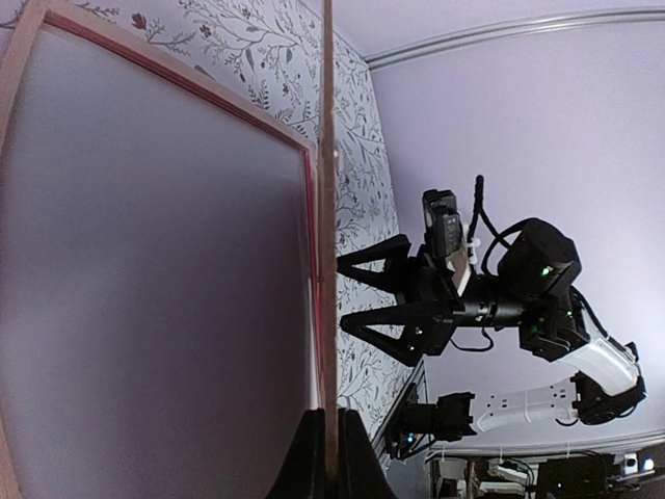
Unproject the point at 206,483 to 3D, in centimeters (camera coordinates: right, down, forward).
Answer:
(-9.0, 17.5, 20.9)

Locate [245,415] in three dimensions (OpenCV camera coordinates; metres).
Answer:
(-0.069, 0.140, 0.263)

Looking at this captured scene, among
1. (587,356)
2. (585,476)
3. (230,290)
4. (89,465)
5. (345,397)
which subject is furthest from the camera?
(585,476)

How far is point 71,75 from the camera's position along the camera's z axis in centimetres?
16.4

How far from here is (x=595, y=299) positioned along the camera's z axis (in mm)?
624

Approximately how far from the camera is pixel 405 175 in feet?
2.585

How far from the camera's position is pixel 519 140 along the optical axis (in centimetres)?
67.8

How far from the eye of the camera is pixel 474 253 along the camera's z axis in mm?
284

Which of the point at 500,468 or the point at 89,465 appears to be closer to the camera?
the point at 89,465

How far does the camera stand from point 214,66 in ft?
0.953

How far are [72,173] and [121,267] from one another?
0.064 meters

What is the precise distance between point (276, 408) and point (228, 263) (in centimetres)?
14.2

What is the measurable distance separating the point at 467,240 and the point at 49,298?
11.59 inches

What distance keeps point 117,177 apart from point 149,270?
63mm

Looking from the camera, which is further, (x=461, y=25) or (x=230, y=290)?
(x=461, y=25)

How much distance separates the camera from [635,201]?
56.8 cm

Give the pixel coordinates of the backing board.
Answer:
[329,207]

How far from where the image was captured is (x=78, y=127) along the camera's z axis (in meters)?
0.171
